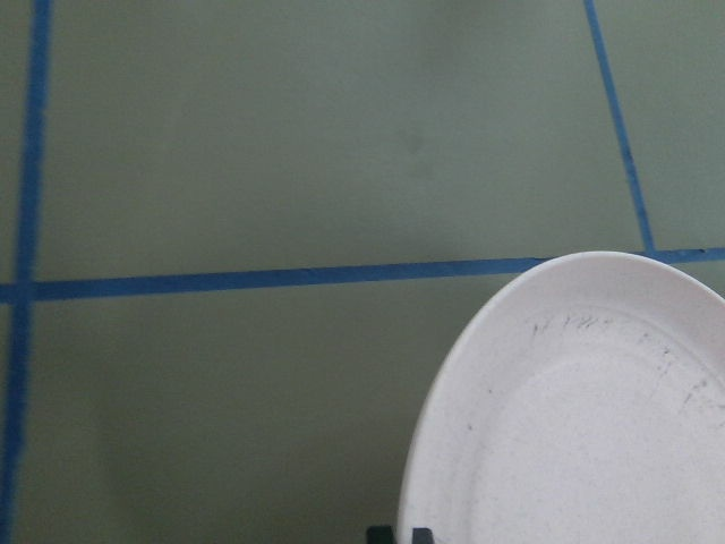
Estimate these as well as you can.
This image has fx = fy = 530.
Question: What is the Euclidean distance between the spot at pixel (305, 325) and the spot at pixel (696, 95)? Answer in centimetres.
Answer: 39.0 centimetres

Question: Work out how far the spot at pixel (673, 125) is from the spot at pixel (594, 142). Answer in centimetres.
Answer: 8.4 centimetres

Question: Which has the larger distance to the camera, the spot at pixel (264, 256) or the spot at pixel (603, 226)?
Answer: The spot at pixel (603, 226)

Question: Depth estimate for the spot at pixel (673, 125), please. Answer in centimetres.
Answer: 42.6 centimetres

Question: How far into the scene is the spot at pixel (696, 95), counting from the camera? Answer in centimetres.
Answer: 44.4 centimetres

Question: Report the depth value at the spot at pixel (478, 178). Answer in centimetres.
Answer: 36.1 centimetres

